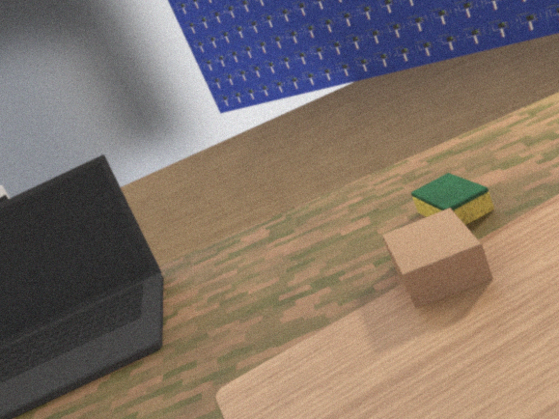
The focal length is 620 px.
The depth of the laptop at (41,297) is 928 mm.
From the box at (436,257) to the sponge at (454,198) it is 142 mm.
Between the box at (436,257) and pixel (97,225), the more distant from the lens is pixel (97,225).
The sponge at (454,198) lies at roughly 718 mm from the camera.
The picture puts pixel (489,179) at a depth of 796 mm.
